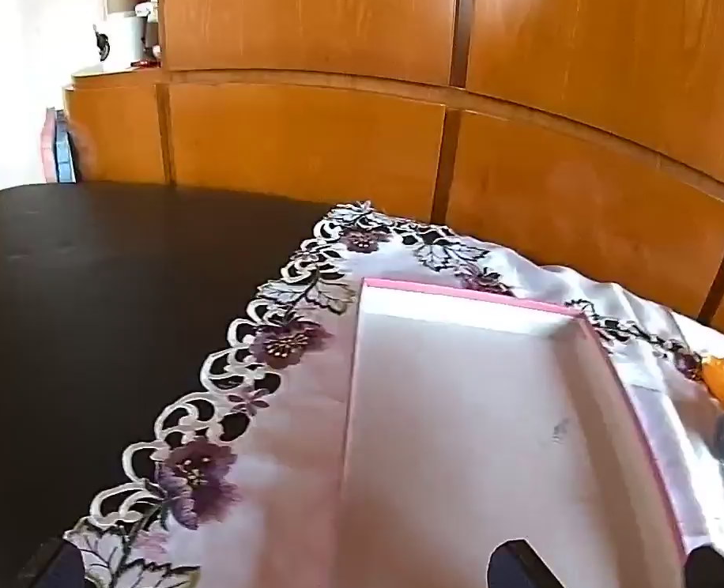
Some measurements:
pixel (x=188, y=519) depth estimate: 21 centimeters
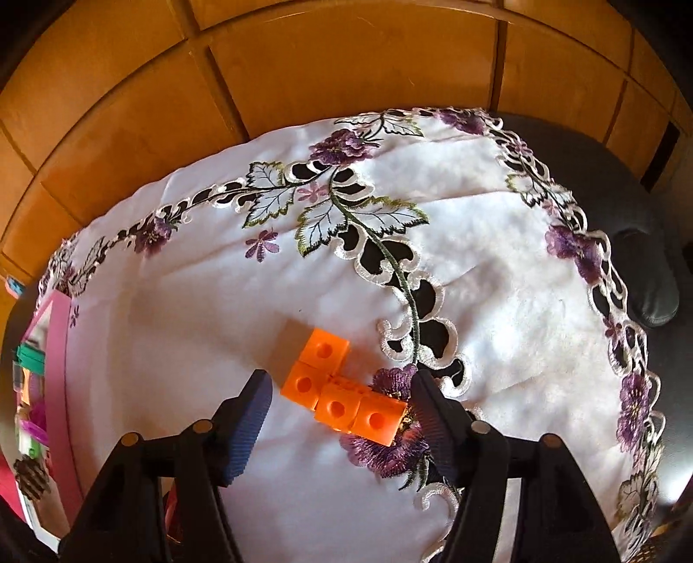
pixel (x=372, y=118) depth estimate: 24 centimeters
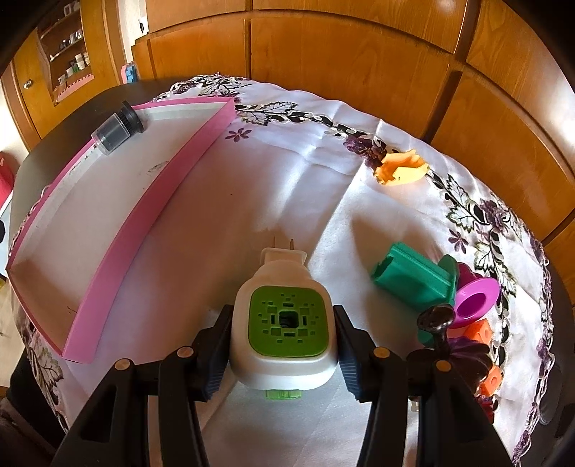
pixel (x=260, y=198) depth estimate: 18 centimeters
